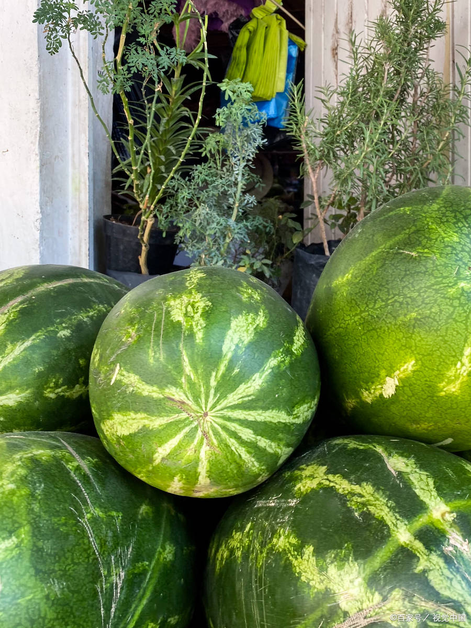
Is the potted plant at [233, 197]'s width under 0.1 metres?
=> No.
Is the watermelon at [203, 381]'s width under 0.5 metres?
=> Yes.
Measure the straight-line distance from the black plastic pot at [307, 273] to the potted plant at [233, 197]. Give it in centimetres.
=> Roughly 18.9 centimetres.
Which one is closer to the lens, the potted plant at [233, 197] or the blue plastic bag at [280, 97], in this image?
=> The potted plant.
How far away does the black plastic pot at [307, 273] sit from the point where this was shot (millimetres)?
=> Roughly 1422 millimetres.
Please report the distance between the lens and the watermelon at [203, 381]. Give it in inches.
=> Roughly 28.5 inches.
